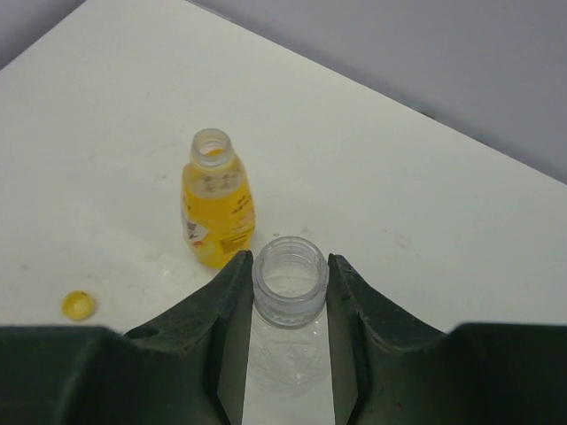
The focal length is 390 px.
Tell me the distance from the viewpoint to the surface at (x=289, y=136). Report lengths in centimeters. Digits only. 54
I want to know how far the surface at (x=313, y=48) is from the camera. Report lengths in centimeters. Digits only. 59
What's the camera depth reading for the surface at (x=33, y=73)? Report lengths in centimeters. Digits only. 54
I'm trying to figure out if the surface at (x=143, y=172) or the surface at (x=197, y=405) is closer to the camera. Which? surface at (x=197, y=405)
